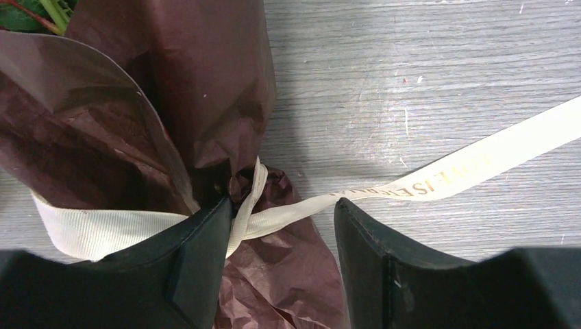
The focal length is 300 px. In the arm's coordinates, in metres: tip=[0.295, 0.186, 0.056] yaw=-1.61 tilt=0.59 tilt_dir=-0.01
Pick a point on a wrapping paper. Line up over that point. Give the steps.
Wrapping paper: pixel (114, 144)
Where the gripper would land: (282, 181)
Gap right in the image ≈ -0.067 m
Gap up in the image ≈ 0.034 m
Image right, in the arm's axes = (cos(yaw), sin(yaw)) = (cos(-1.61), sin(-1.61)) = (-0.039, -0.999)
Image up, in the arm's axes = (-sin(yaw), cos(yaw)) = (0.999, -0.039)
Move = gap right × image right + gap up × image up = -0.067 × (-0.039, -0.999) + 0.034 × (0.999, -0.039) = (0.037, 0.066) m
Goal = tip + move = (0.295, 0.186) + (0.037, 0.066) = (0.332, 0.252) m
Distance to move = √(0.037² + 0.066²) = 0.076 m
Lined up before moving (within 0.02 m)? 0.076 ≥ 0.02, so no
